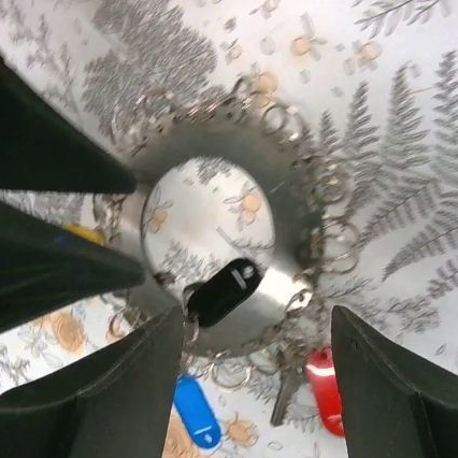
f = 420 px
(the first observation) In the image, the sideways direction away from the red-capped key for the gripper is left.
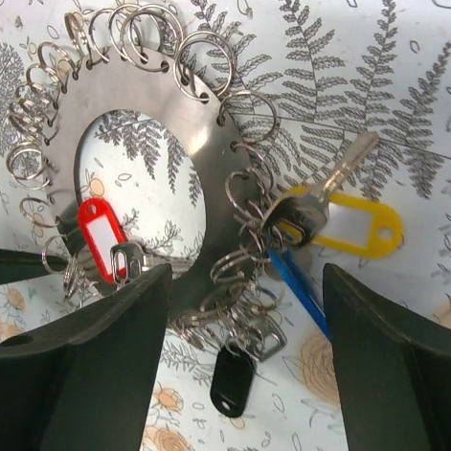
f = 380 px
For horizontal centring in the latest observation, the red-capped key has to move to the right.
